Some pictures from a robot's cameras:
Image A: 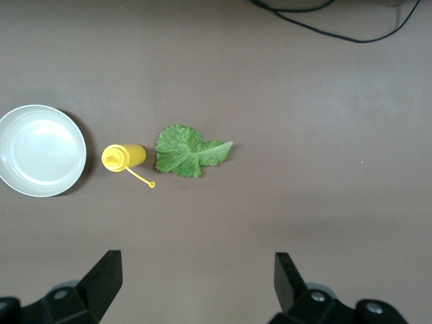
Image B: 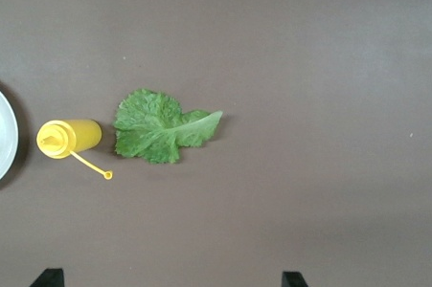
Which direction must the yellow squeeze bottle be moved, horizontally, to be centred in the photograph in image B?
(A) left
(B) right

B

